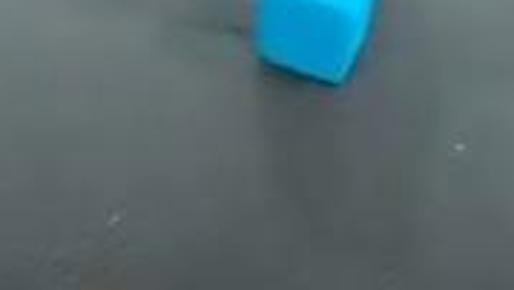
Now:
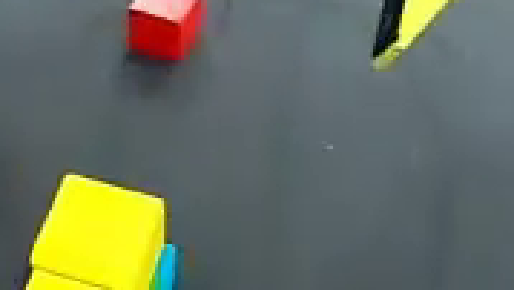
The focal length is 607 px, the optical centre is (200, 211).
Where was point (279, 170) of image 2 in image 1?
out of view
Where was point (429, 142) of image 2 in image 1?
out of view
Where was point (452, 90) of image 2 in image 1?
out of view
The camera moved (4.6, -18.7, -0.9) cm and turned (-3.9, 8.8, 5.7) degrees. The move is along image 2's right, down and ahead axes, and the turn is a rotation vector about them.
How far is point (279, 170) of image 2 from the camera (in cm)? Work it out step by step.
Match in image 1: out of view, so can't triangulate
Depth ≈ 29.0 cm
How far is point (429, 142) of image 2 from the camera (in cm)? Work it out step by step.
Match in image 1: out of view, so can't triangulate
Depth ≈ 30.6 cm
